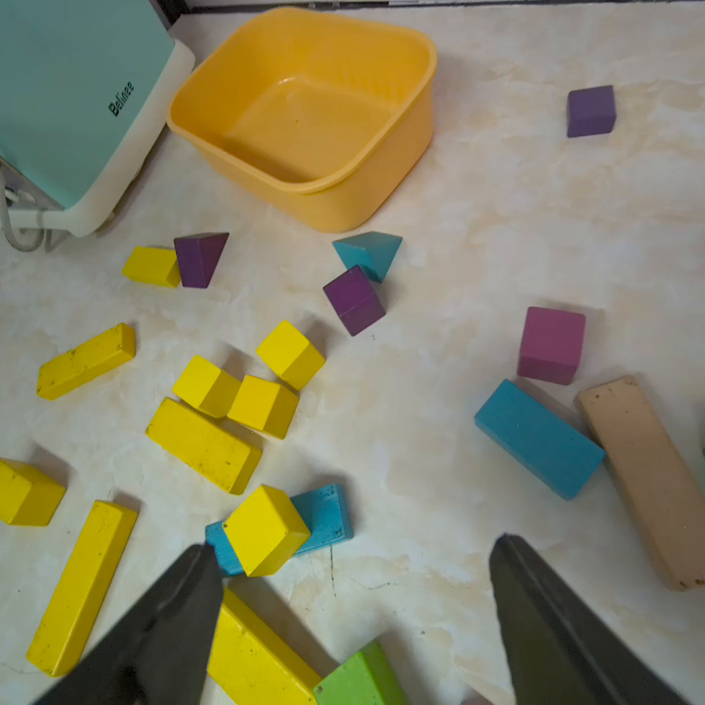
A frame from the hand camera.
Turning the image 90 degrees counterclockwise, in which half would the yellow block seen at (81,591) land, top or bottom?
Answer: bottom
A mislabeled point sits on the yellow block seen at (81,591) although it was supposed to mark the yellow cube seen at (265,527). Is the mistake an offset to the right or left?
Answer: left
